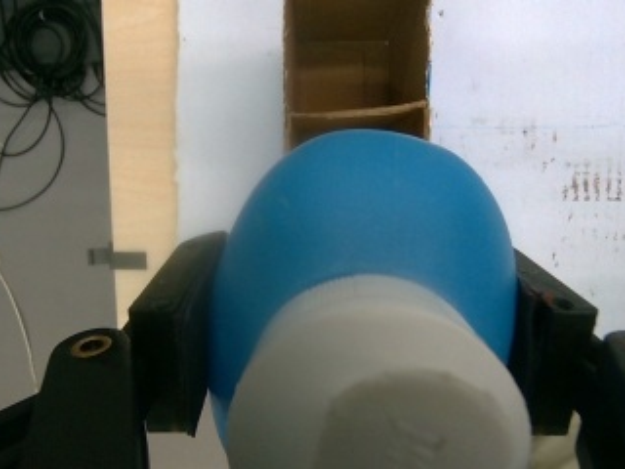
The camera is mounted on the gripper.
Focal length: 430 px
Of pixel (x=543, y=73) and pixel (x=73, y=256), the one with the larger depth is pixel (x=73, y=256).
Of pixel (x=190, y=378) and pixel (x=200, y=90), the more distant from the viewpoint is pixel (x=200, y=90).
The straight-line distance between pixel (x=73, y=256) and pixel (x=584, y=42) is 53 inches.
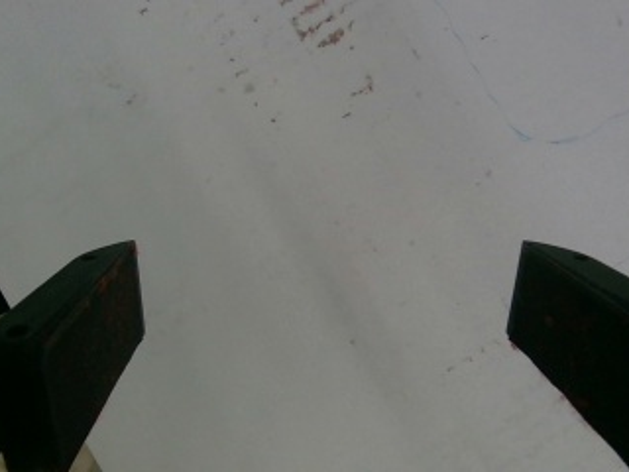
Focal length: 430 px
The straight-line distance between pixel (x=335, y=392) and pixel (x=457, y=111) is 7 inches.
